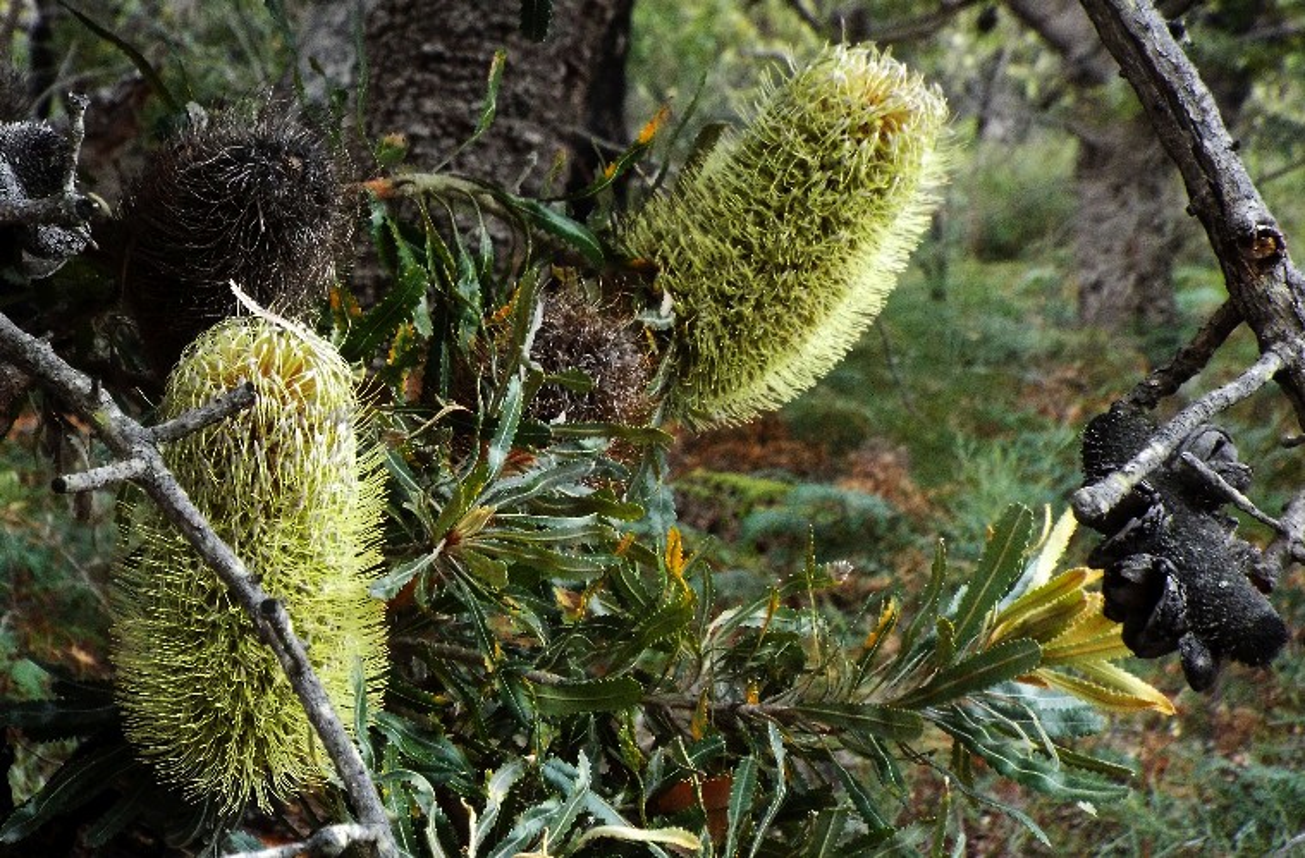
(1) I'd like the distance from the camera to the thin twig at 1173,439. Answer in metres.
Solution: Approximately 0.525 m.
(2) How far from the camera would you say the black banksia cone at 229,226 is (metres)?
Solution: Approximately 0.574 m.
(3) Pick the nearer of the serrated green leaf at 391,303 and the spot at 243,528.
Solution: The spot at 243,528.
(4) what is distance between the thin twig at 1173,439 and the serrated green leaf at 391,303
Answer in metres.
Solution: Approximately 0.267 m.
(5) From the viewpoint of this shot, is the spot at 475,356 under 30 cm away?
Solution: No.
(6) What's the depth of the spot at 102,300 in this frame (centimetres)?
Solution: Approximately 66.7 cm.
